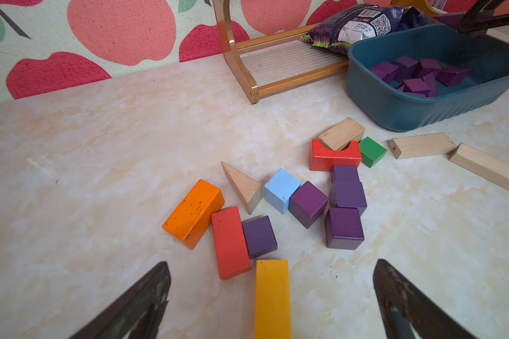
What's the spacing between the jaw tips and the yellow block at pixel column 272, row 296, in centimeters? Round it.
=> 10
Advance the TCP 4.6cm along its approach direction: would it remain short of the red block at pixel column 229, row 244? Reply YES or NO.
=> YES
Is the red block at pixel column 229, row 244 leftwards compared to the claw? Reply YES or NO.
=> YES
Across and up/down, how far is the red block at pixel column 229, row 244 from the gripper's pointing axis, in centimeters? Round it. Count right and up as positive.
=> (-4, -7)
